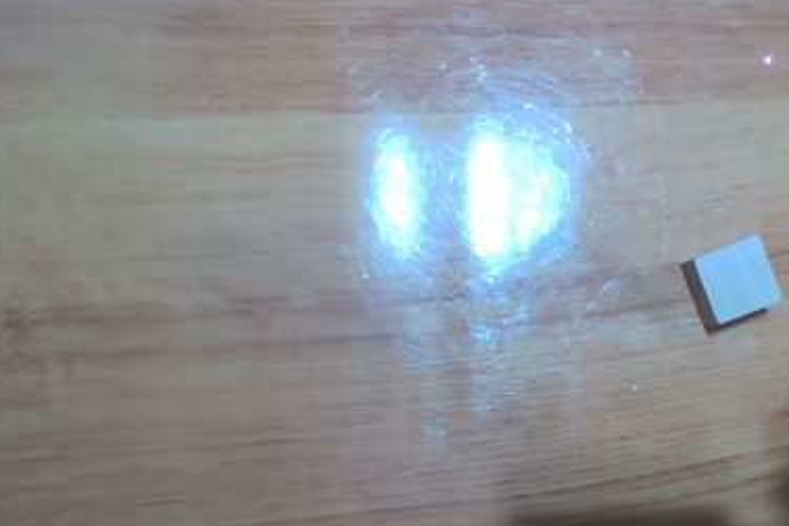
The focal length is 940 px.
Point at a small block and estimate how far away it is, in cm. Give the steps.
Location: (733, 270)
Edge pixels: (725, 246), (751, 315)
Size in the image = sqrt((751 - 725)**2 + (315 - 246)**2) = 74 px
Real size ~ 3.1 cm
Depth = focal length * real size / size in the image = 940 * 3.1 / 74 = 39.4 cm
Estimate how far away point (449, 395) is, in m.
0.428
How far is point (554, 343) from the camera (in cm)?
42.7
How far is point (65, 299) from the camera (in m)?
0.427
